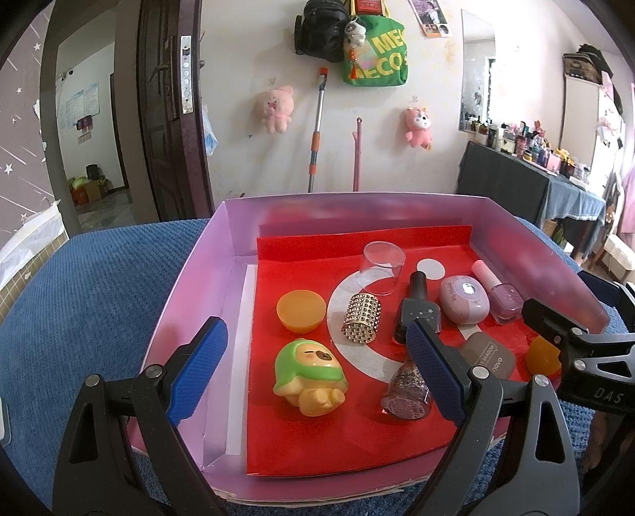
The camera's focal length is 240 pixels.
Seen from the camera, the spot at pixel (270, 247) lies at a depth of 0.244 m.
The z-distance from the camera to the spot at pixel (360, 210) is 0.243 m.
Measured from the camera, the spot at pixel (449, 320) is 0.186 m away.
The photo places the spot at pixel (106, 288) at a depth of 0.212 m.
